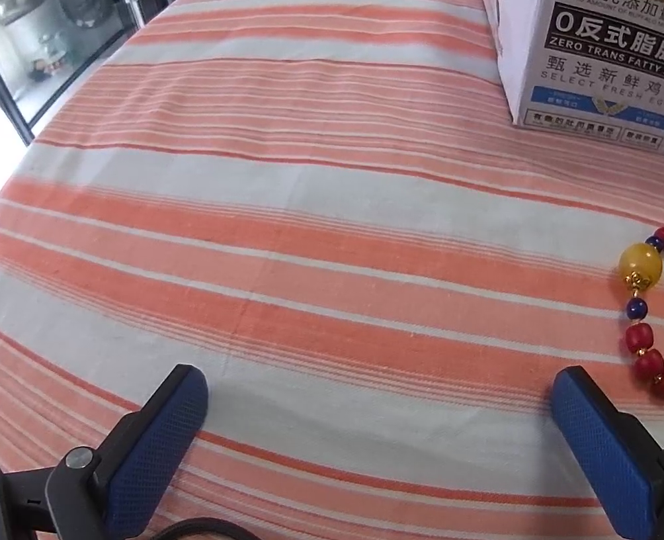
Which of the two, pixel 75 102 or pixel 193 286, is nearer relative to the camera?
pixel 193 286

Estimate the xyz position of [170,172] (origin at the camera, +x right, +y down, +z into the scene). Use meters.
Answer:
(-0.073, -0.042, 0.169)

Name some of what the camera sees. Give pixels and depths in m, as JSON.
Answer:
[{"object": "open cardboard box", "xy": [647, 35], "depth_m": 0.106}]

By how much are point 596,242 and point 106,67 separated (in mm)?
326

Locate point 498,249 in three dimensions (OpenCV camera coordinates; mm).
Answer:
(57, -7, 132)

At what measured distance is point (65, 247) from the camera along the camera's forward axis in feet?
0.50

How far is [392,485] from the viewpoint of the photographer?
9.6cm

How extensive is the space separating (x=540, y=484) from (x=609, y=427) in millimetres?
32

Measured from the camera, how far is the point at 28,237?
160 mm

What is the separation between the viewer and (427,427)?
0.10 m

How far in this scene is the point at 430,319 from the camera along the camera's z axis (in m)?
0.12

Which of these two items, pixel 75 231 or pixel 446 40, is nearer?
pixel 75 231

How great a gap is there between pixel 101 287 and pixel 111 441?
81 millimetres

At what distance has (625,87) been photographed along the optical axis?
130 mm

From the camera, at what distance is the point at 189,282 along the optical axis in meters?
0.14

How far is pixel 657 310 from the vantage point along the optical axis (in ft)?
0.36

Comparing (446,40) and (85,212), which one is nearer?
(85,212)

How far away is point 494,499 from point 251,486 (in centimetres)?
6.5
